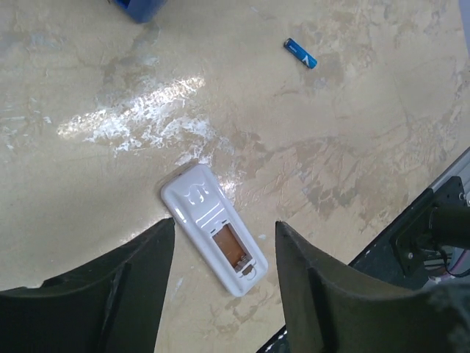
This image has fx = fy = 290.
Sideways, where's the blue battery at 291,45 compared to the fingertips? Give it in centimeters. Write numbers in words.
Right by seven centimetres

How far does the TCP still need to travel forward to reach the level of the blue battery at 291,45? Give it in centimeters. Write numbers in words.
Twenty-three centimetres

